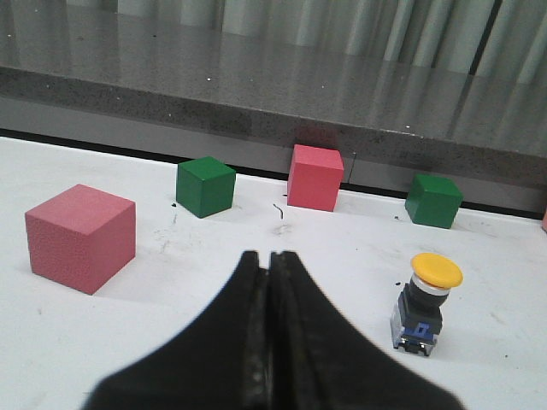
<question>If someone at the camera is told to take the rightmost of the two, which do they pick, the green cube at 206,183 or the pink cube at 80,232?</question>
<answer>the green cube</answer>
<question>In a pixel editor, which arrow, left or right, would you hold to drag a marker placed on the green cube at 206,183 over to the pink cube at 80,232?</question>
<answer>left</answer>
